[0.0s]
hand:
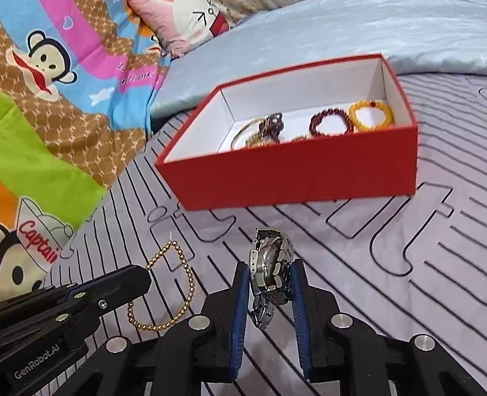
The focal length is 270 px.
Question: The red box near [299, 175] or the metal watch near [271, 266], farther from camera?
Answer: The red box.

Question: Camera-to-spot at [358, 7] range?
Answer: 0.674 meters.

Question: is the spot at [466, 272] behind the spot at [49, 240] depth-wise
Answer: No.

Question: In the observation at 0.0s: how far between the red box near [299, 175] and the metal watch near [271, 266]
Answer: 0.113 meters.

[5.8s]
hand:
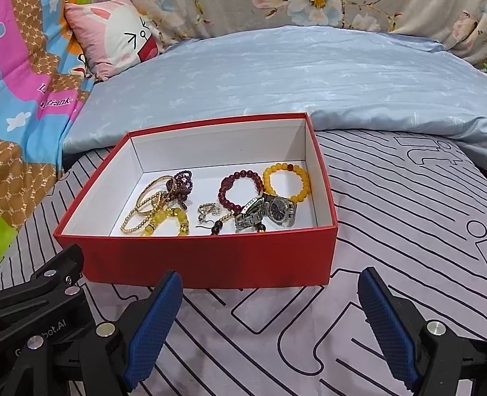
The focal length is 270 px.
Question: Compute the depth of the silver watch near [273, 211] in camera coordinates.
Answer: 0.259 meters.

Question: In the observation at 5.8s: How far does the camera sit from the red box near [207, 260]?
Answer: 0.186 meters.

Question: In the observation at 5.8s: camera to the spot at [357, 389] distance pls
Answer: 0.135 meters.

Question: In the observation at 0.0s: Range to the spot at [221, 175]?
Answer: 0.235 meters.

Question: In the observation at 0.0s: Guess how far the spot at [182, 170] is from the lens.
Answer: 0.244 meters.

